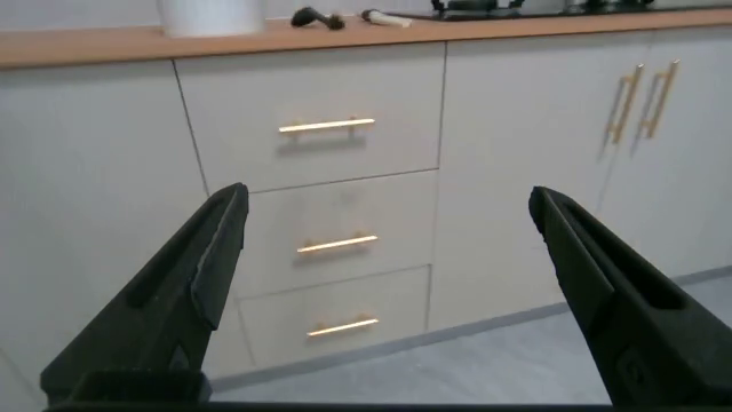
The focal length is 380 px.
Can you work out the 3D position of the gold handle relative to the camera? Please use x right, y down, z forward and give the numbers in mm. (573, -244, 701)
